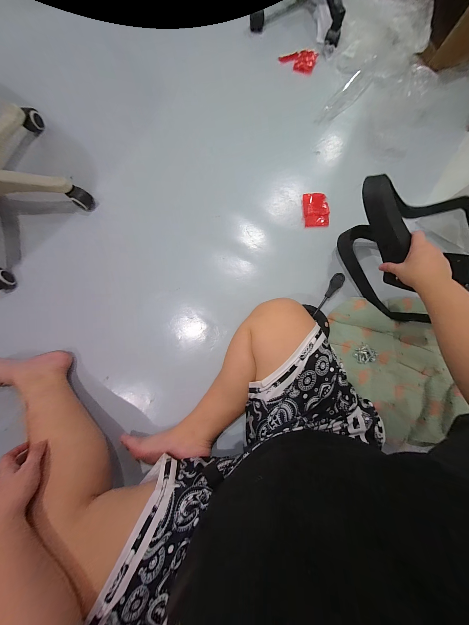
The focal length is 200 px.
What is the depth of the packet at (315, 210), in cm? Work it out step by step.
Edge pixels: (315, 193), (315, 227)
Physical size ~ 10.4 cm
Size in the image = 227 - 193 = 34 px
Depth = focal length * physical size / size in the image = 200 * 10.4 / 34 = 61.2 cm
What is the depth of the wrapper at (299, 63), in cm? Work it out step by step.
Edge pixels: (278, 59), (317, 59)
Physical size ~ 13.9 cm
Size in the image = 317 - 278 = 39 px
Depth = focal length * physical size / size in the image = 200 * 13.9 / 39 = 71.3 cm
